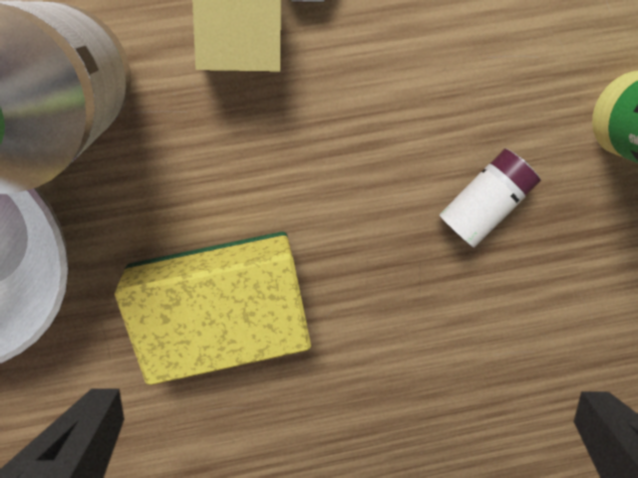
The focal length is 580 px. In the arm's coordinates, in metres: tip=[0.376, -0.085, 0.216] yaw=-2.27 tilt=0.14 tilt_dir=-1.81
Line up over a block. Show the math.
Block: at (237, 35)
Where the gripper would land: (270, 130)
Error right in the picture ≈ -0.015 m
Error up in the picture ≈ 0.049 m
Picture right, in the arm's axes = (cos(yaw), sin(yaw)) = (cos(-2.27), sin(-2.27)) = (-0.644, -0.765)
Picture up, in the arm's axes = (-sin(yaw), cos(yaw)) = (0.765, -0.644)
Move = error right * picture right + error up * picture up = -0.015 * (-0.644, -0.765) + 0.049 * (0.765, -0.644) = (0.047, -0.020) m
Goal = tip + move = (0.376, -0.085) + (0.047, -0.020) = (0.423, -0.105) m
Length of the move = sqrt(0.047^2 + (-0.020)^2) = 0.051 m
Already lined up (within 0.02 m)? 0.051 >= 0.02, so no
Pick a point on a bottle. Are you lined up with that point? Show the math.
Bottle: at (54, 88)
Where the gripper would land: (270, 130)
Error right in the picture ≈ -0.073 m
Error up in the picture ≈ 0.035 m
Picture right, in the arm's axes = (cos(yaw), sin(yaw)) = (cos(-2.27), sin(-2.27)) = (-0.644, -0.765)
Picture up, in the arm's axes = (-sin(yaw), cos(yaw)) = (0.765, -0.644)
Move = error right * picture right + error up * picture up = -0.073 * (-0.644, -0.765) + 0.035 * (0.765, -0.644) = (0.074, 0.033) m
Goal = tip + move = (0.376, -0.085) + (0.074, 0.033) = (0.450, -0.052) m
Length of the move = sqrt(0.074^2 + 0.033^2) = 0.081 m
Lined up (within 0.02 m)? 0.081 >= 0.02, so no
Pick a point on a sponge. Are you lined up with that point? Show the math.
Sponge: at (213, 308)
Where the gripper would land: (270, 130)
Error right in the picture ≈ -0.033 m
Error up in the picture ≈ -0.082 m
Picture right, in the arm's axes = (cos(yaw), sin(yaw)) = (cos(-2.27), sin(-2.27)) = (-0.644, -0.765)
Picture up, in the arm's axes = (-sin(yaw), cos(yaw)) = (0.765, -0.644)
Move = error right * picture right + error up * picture up = -0.033 * (-0.644, -0.765) + (-0.082) * (0.765, -0.644) = (-0.041, 0.078) m
Goal = tip + move = (0.376, -0.085) + (-0.041, 0.078) = (0.335, -0.007) m
Length of the move = sqrt((-0.041)^2 + 0.078^2) = 0.088 m
Lined up (within 0.02 m)? 0.088 >= 0.02, so no
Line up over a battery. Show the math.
Battery: at (490, 196)
Where the gripper would land: (270, 130)
Error right in the picture ≈ 0.112 m
Error up in the picture ≈ -0.031 m
Picture right, in the arm's axes = (cos(yaw), sin(yaw)) = (cos(-2.27), sin(-2.27)) = (-0.644, -0.765)
Picture up, in the arm's axes = (-sin(yaw), cos(yaw)) = (0.765, -0.644)
Move = error right * picture right + error up * picture up = 0.112 * (-0.644, -0.765) + (-0.031) * (0.765, -0.644) = (-0.096, -0.066) m
Goal = tip + move = (0.376, -0.085) + (-0.096, -0.066) = (0.280, -0.151) m
Length of the move = sqrt((-0.096)^2 + (-0.066)^2) = 0.116 m
Already lined up (within 0.02 m)? 0.116 >= 0.02, so no
